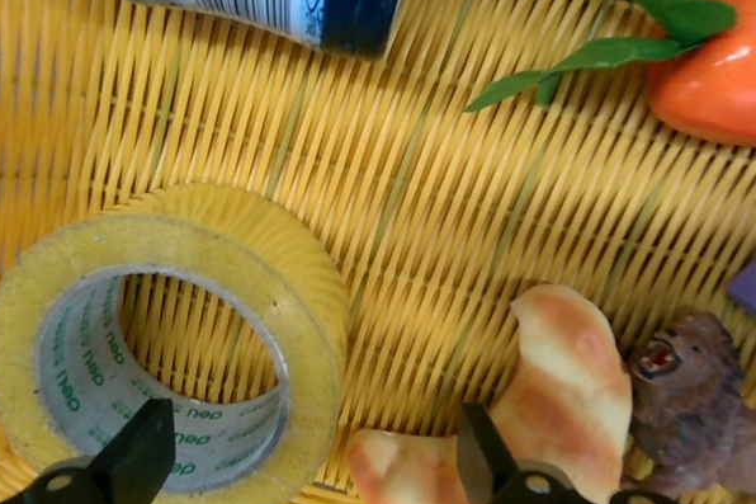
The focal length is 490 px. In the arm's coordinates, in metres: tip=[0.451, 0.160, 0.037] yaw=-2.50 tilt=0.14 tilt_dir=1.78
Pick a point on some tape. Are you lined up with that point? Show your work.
Tape: at (64, 380)
Going straight down, the gripper lands at: (320, 414)
Gap right in the image ≈ -0.087 m
Gap up in the image ≈ 0.011 m
Image right, in the arm's axes = (cos(yaw), sin(yaw)) = (cos(-2.50), sin(-2.50)) = (-0.801, -0.598)
Image up, in the arm's axes = (-sin(yaw), cos(yaw)) = (0.598, -0.801)
Move = gap right × image right + gap up × image up = -0.087 × (-0.801, -0.598) + 0.011 × (0.598, -0.801) = (0.076, 0.043) m
Target = tip + move = (0.451, 0.160) + (0.076, 0.043) = (0.527, 0.203) m
Distance to move = √(0.076² + 0.043²) = 0.087 m
Lined up (within 0.02 m)? 0.087 ≥ 0.02, so no
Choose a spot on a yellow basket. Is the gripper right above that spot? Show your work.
Yellow basket: at (89, 99)
Going straight down, the gripper lands at: (320, 414)
Gap right in the image ≈ -0.086 m
Gap up in the image ≈ 0.103 m
Image right, in the arm's axes = (cos(yaw), sin(yaw)) = (cos(-2.50), sin(-2.50)) = (-0.801, -0.598)
Image up, in the arm's axes = (-sin(yaw), cos(yaw)) = (0.598, -0.801)
Move = gap right × image right + gap up × image up = -0.086 × (-0.801, -0.598) + 0.103 × (0.598, -0.801) = (0.130, -0.031) m
Target = tip + move = (0.451, 0.160) + (0.130, -0.031) = (0.581, 0.129) m
Distance to move = √(0.130² + (-0.031)²) = 0.134 m
Lined up (within 0.02 m)? 0.134 ≥ 0.02, so no
